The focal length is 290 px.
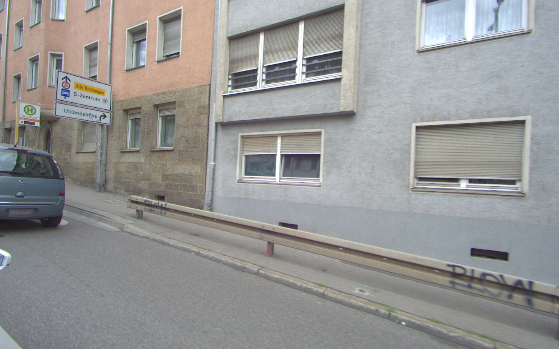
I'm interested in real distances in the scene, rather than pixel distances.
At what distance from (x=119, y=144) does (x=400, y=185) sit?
10.2m

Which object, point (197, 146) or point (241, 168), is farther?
point (197, 146)

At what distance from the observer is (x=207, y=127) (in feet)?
28.5

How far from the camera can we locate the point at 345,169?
21.3 feet

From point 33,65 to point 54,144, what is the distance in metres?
4.26

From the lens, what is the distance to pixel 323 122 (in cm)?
677

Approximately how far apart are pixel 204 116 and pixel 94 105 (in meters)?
5.08

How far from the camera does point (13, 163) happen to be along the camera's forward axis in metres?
5.12

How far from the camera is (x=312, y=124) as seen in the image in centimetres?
690

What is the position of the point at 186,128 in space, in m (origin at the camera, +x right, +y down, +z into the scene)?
(-3.02, -1.66, 9.16)

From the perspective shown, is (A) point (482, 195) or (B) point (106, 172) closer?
(A) point (482, 195)

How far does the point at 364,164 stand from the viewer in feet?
20.6

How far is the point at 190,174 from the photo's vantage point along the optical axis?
29.6 ft

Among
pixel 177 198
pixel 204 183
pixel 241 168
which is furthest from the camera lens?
pixel 177 198

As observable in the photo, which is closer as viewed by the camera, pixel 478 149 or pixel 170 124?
pixel 478 149

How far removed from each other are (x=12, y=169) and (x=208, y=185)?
442 centimetres

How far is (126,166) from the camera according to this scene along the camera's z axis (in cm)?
1082

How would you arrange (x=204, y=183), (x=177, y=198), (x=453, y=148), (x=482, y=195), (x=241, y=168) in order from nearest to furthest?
(x=482, y=195) < (x=453, y=148) < (x=241, y=168) < (x=204, y=183) < (x=177, y=198)

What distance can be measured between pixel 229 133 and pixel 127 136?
5.37 m

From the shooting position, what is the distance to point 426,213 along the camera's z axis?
5.62m

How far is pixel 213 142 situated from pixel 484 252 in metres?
6.96

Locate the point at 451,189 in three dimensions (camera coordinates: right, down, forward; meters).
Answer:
(3.22, 0.13, 5.44)

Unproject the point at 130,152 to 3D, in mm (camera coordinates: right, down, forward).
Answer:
(-5595, -1060, 10672)
